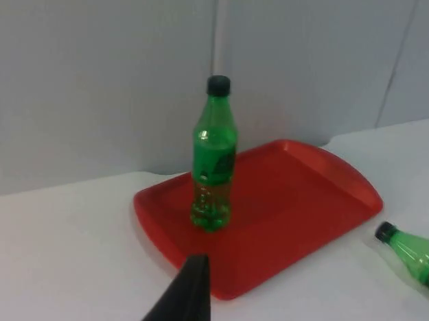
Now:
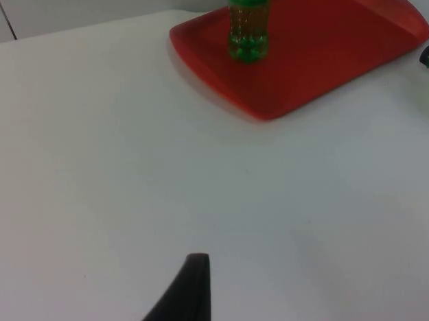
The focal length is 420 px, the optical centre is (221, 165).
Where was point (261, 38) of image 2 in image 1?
[224, 207]
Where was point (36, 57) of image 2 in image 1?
out of view
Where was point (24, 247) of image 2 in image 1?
out of view
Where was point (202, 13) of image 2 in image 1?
[166, 174]
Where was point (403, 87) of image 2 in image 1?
[362, 263]
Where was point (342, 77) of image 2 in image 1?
[302, 251]
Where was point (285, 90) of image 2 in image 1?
[246, 264]
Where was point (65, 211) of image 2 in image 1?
out of view
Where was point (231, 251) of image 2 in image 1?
out of view
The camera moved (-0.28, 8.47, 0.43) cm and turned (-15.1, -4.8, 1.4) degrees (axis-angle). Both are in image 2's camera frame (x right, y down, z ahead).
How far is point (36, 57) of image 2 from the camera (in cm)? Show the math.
In image 1: out of view, so can't triangulate
Estimated depth ≈ 65.7 cm
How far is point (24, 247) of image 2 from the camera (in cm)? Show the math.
In image 1: out of view, so can't triangulate
Estimated depth ≈ 44.5 cm
